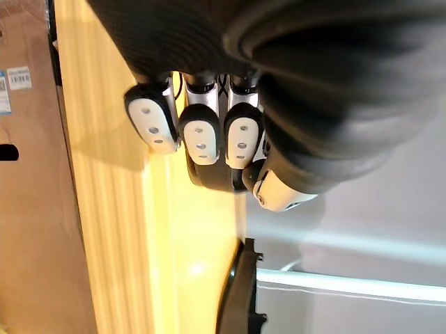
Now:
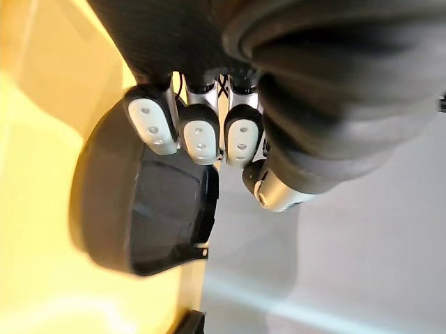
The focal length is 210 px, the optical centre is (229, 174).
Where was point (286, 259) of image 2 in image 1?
hidden
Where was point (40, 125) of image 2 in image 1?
hidden
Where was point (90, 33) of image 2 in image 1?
out of view
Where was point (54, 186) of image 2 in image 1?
hidden
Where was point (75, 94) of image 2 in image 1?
hidden
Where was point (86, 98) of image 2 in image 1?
hidden
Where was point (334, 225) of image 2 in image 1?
hidden
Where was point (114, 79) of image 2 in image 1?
hidden
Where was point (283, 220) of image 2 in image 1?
hidden
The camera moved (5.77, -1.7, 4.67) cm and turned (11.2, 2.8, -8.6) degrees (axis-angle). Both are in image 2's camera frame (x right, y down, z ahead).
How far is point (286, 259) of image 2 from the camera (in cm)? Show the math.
In image 1: hidden, so can't triangulate
Depth by eye: about 79.8 cm
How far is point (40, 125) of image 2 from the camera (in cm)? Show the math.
In image 1: hidden, so can't triangulate
Depth by eye: about 11.0 cm
